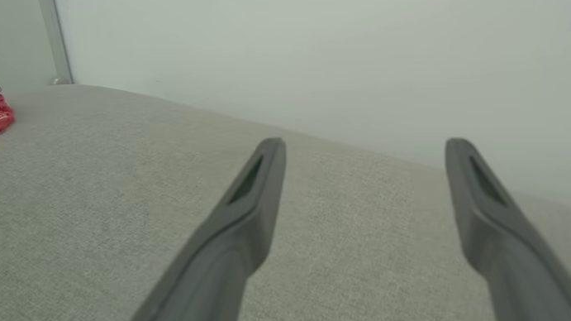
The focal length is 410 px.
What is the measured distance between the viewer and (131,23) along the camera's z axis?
863 mm

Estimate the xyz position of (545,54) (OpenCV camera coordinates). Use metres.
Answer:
(0.346, -0.141, 0.480)

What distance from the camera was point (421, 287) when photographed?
10.99 inches

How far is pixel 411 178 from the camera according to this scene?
16.33 inches

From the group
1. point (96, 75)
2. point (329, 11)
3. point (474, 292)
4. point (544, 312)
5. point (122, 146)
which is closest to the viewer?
point (544, 312)

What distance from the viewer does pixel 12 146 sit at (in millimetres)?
471

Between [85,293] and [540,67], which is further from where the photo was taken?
[540,67]

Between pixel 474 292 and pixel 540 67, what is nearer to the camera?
pixel 474 292

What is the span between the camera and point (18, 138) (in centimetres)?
49.0

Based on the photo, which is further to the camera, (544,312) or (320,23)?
(320,23)

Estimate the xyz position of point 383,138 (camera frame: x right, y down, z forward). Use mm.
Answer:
(163, -37, 657)

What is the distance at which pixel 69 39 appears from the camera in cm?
99.0

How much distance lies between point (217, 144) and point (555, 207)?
37.0cm

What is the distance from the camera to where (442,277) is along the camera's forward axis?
0.286 metres

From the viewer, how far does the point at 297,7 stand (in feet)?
2.119

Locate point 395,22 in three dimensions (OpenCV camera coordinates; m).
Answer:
(0.162, -0.206, 0.572)

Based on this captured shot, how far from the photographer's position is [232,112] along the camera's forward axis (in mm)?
814

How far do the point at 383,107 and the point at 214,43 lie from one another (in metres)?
0.344

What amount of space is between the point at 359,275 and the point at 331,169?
6.22 inches

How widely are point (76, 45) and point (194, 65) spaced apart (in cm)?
35.0

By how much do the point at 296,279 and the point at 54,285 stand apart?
15.8cm

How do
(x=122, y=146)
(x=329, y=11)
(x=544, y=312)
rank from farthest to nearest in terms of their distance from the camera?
(x=329, y=11) → (x=122, y=146) → (x=544, y=312)

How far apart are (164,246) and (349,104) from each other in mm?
422
